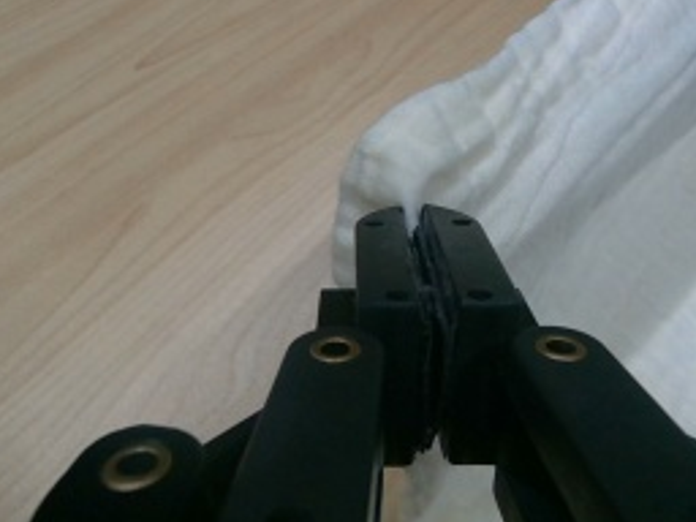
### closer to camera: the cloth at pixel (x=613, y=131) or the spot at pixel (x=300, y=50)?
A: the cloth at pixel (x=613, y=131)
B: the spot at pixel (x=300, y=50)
A

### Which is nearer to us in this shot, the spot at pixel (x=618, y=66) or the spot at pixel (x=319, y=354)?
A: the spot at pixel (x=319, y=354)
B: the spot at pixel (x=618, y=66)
A

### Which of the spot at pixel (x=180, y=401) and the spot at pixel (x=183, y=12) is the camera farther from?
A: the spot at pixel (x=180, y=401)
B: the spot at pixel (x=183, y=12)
B

